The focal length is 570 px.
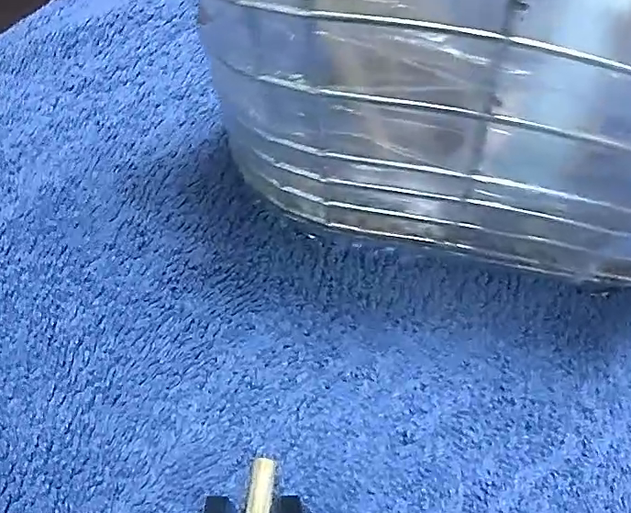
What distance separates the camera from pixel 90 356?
0.453 ft

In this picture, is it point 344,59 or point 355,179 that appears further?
point 355,179

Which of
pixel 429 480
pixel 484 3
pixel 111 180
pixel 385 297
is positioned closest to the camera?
pixel 484 3

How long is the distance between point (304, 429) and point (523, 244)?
0.072 metres

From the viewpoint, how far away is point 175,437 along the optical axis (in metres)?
0.126

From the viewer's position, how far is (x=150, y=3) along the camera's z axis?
0.228 metres

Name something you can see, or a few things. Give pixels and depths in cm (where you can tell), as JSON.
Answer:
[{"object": "towel", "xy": [443, 422], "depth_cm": 12.6}, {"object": "wire utensil holder", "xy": [516, 101]}]

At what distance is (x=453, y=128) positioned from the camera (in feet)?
0.379

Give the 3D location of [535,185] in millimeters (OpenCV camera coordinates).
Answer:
(50, -18, 122)

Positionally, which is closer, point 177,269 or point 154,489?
point 154,489

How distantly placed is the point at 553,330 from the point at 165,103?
0.469ft

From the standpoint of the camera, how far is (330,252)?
152 mm

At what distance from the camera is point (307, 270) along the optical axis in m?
0.149

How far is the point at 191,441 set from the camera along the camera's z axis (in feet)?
0.412

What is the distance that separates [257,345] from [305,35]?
7.5cm

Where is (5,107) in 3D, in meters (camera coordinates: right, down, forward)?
(-0.119, -0.065, 0.196)

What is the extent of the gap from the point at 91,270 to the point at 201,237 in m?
0.033

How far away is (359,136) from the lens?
12.6 cm
